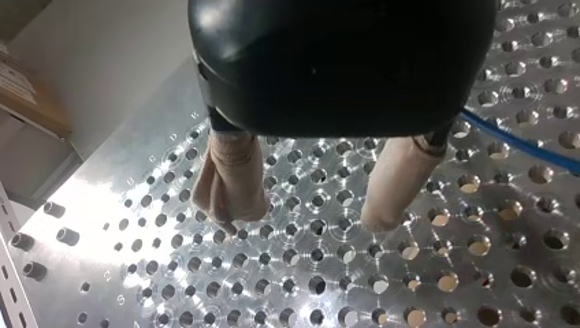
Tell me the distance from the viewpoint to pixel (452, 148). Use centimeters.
19.6 cm.
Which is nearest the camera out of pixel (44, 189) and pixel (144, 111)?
Pixel (144, 111).
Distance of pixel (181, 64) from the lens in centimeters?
30.1 cm.
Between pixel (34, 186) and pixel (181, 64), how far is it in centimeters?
133.6 cm.
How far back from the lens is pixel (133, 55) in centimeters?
150.3 cm.
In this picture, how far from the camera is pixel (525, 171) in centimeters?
17.9 cm.
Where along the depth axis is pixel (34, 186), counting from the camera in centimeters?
138.1 cm.
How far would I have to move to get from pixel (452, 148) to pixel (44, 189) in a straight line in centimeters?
149.2 cm.
